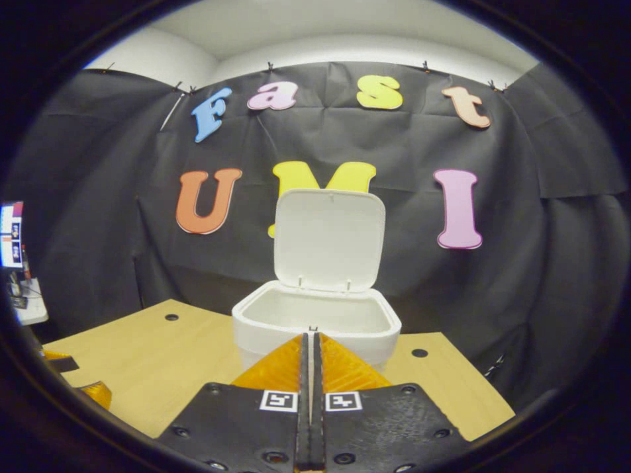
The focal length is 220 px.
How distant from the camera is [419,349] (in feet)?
1.748

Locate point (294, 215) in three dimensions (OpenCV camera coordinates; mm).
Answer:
(-37, -41, 369)

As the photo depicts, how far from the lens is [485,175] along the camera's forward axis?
0.537 m

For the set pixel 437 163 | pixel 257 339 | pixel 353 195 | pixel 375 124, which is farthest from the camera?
pixel 375 124

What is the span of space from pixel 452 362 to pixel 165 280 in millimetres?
1201

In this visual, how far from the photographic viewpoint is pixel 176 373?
0.324 meters

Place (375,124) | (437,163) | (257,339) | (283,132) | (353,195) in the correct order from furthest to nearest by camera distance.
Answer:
(283,132) → (375,124) → (437,163) → (353,195) → (257,339)

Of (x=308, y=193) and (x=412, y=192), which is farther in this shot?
(x=412, y=192)

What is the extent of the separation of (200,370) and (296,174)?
748mm

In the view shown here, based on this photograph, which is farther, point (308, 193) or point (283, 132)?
point (283, 132)

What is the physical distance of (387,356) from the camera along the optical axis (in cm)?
19.6

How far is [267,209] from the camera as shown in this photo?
0.722 meters

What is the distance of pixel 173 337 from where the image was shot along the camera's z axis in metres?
0.489

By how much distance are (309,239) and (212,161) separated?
0.683 meters

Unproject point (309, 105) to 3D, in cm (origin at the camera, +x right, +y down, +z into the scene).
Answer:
(-2.4, -62.3, 72.3)

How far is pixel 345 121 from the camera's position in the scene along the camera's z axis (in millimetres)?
690

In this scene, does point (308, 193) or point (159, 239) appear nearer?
point (308, 193)

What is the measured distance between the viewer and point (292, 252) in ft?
1.257

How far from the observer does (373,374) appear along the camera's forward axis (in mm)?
86

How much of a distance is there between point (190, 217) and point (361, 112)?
83.4 cm

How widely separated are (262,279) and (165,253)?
0.493 meters

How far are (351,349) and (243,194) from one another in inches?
27.45

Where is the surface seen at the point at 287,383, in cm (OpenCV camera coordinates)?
(-1.4, 8.2, 8.0)
